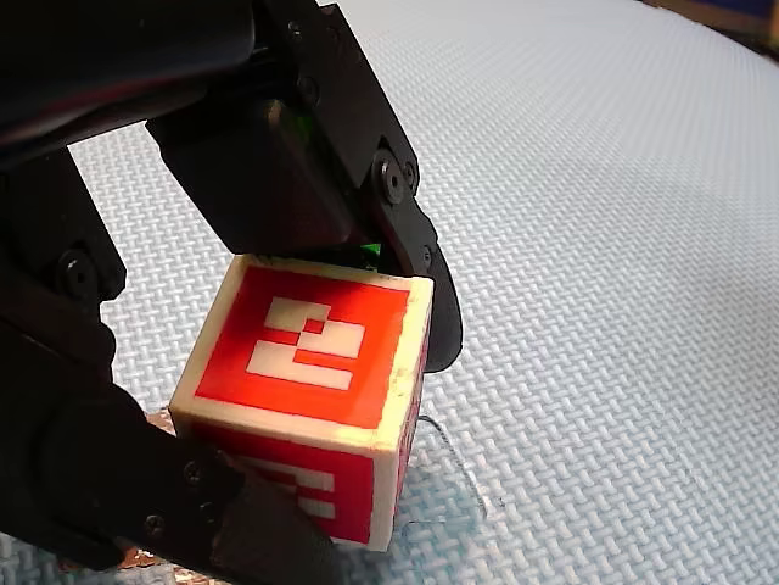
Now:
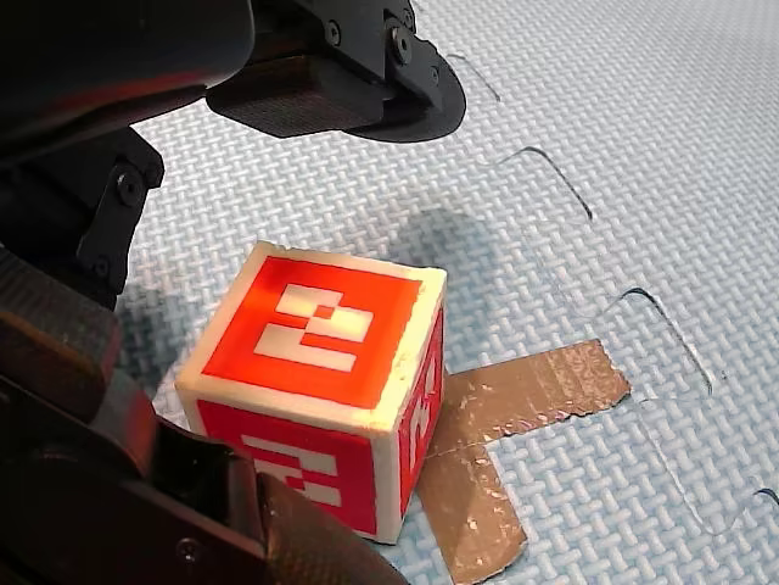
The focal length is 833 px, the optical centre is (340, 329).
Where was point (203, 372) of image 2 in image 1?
moved
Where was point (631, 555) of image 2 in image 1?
out of view
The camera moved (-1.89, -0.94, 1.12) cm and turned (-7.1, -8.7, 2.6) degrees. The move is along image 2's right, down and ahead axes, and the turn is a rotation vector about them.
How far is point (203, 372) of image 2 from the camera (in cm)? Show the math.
Same point in image 1: it moved, so can't triangulate
Depth ~ 11.4 cm
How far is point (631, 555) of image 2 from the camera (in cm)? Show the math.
Same point in image 1: out of view, so can't triangulate
Depth ~ 12.7 cm
